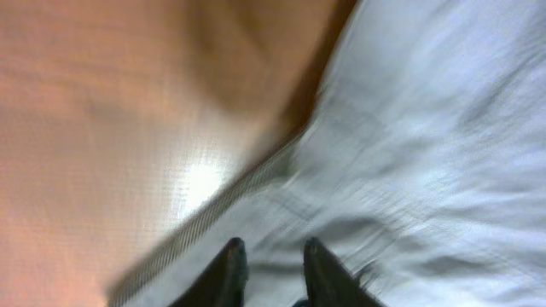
Operator: How far is the surface at <153, 236> from me, looking through this camera?
[1] 5.5 centimeters
[2] 18.4 centimeters
[3] 10.0 centimeters
Robot: 2
Operator: Need the farther of the surface at <38, 219> and the surface at <515, 250> from the camera.
[1] the surface at <38, 219>
[2] the surface at <515, 250>
Robot: 2
Operator: Tell me the distance between the surface at <20, 203> and the surface at <515, 250>.
[1] 18.1 centimeters
[2] 9.0 centimeters
[3] 36.4 centimeters
Robot: 3
Operator: Need to know if the surface at <353, 67> is further from the camera than the surface at <316, 218>.
[1] Yes
[2] No
Robot: 2
Operator: What's the distance to the surface at <20, 203> from the camera position?
[1] 3.5 centimeters
[2] 7.6 centimeters
[3] 36.2 centimeters
[4] 16.6 centimeters
Robot: 4
Operator: What's the distance from my viewpoint to the surface at <363, 280>?
[1] 21.8 centimeters
[2] 33.2 centimeters
Robot: 1
